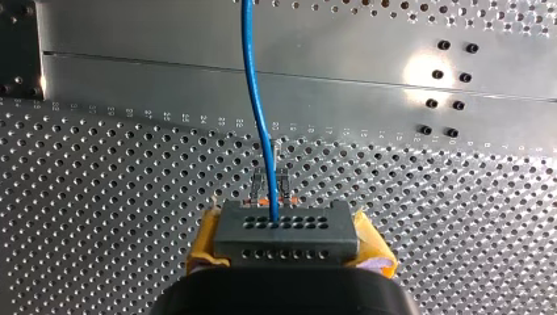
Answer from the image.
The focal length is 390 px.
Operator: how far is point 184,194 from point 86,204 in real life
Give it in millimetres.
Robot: 116 mm
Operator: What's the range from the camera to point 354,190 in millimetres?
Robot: 463 mm
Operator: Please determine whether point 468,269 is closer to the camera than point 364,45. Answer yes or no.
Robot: No
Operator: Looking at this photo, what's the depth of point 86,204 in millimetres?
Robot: 464 mm
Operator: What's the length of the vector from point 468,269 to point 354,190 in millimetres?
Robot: 183 mm
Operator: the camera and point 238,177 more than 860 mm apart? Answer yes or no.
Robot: No
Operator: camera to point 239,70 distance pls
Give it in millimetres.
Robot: 422 mm
